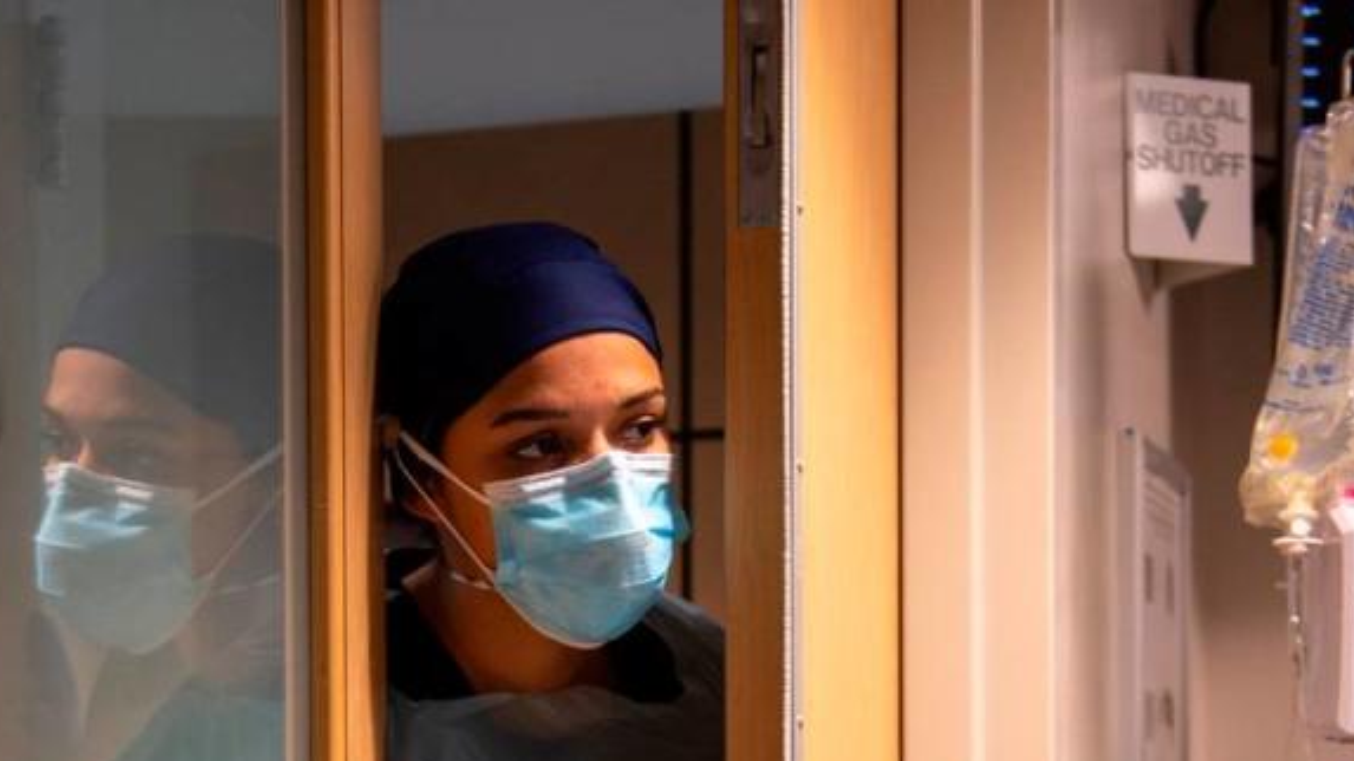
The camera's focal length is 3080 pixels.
How far into the scene is the blue surgical mask at (577, 542), counting from the camera?
1.9m
distance camera the spot at (981, 535)
2.2m
Is it the spot at (778, 386) or the spot at (955, 81) that's farther from the camera?
the spot at (955, 81)
